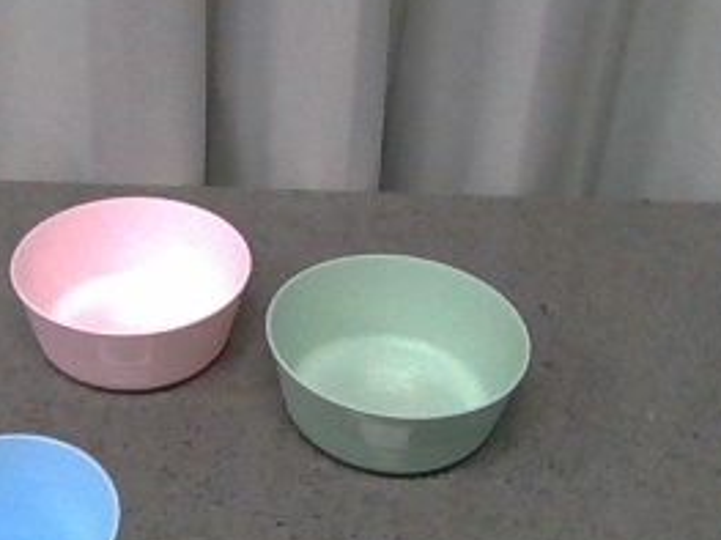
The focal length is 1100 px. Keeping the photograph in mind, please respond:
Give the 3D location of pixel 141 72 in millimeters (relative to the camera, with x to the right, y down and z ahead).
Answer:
(-131, -119, 641)

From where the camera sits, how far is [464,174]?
0.737 metres

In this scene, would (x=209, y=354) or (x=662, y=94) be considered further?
(x=662, y=94)

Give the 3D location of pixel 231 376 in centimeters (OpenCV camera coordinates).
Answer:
(-6.4, 5.3, 54.1)

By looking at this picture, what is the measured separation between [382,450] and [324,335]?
0.084 m

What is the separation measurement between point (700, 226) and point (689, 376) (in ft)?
0.526

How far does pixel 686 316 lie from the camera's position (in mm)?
620

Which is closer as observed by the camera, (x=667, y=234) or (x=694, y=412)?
(x=694, y=412)

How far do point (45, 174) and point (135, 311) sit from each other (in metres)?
0.166

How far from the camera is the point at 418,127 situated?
721 mm

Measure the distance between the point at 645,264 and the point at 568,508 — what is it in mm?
216

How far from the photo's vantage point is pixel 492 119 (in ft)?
2.329

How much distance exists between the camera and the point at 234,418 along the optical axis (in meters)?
0.517

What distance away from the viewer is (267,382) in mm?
539

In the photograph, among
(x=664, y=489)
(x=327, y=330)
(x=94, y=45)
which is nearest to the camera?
(x=664, y=489)

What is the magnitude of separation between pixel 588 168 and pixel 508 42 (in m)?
0.125

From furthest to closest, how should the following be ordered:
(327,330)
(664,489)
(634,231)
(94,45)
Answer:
(634,231) → (94,45) → (327,330) → (664,489)

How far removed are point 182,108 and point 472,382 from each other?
0.854 ft

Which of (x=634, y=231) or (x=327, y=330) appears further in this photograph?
(x=634, y=231)

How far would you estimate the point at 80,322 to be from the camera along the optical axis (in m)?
0.560

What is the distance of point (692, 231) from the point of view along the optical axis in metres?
0.699

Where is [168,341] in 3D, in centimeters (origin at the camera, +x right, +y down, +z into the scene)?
(-8.9, 3.3, 50.1)

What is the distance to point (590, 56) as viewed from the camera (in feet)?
2.327
